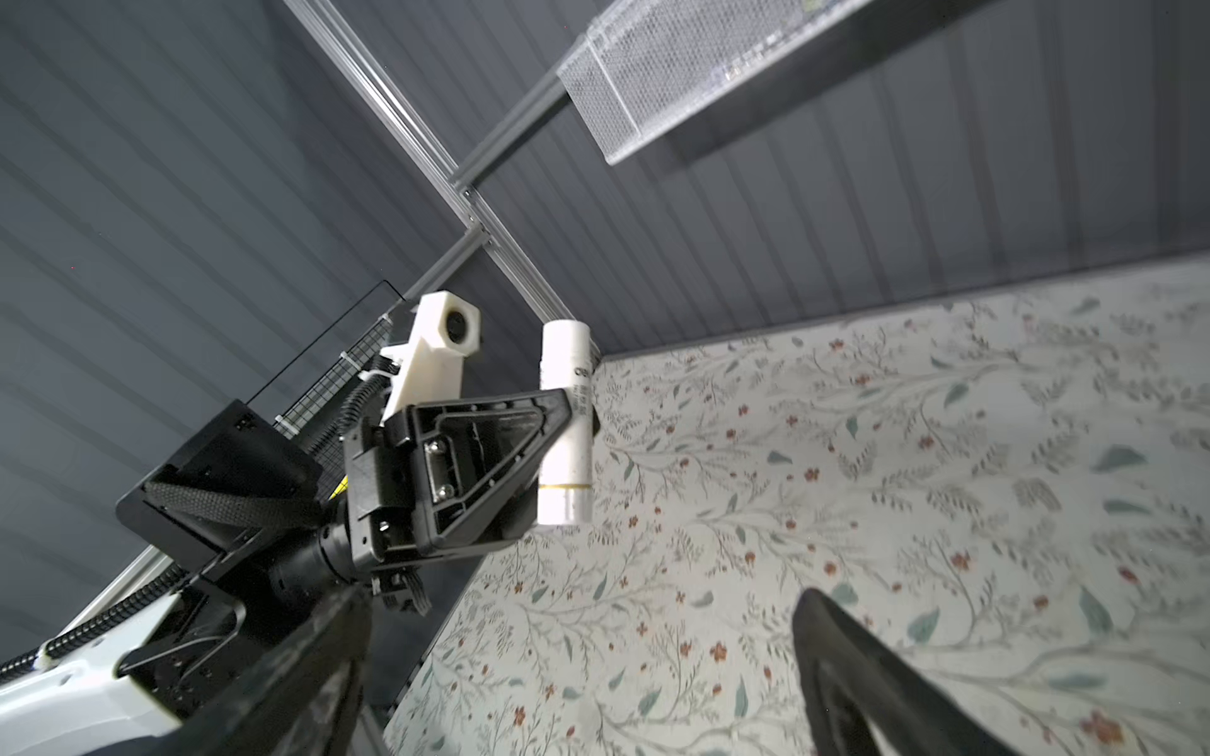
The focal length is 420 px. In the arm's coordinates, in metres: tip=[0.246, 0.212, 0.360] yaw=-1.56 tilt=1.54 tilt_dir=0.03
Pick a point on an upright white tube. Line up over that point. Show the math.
Upright white tube: pixel (564, 451)
Where the gripper would land: below the image
Error right in the image ≈ -0.024 m
Error up in the image ≈ 0.091 m
Image right, in the arm's axes = (cos(yaw), sin(yaw)) = (cos(-1.56), sin(-1.56)) = (0.011, -1.000)
Image up, in the arm's axes = (-sin(yaw), cos(yaw)) = (1.000, 0.011)
Move = error right * image right + error up * image up = -0.024 * (0.011, -1.000) + 0.091 * (1.000, 0.011) = (0.091, 0.025) m
Goal = tip + move = (0.246, 0.212) + (0.091, 0.025) = (0.337, 0.237) m
Length of the move = sqrt(0.091^2 + 0.025^2) = 0.094 m
Already lined up (within 0.02 m)? 0.094 >= 0.02, so no
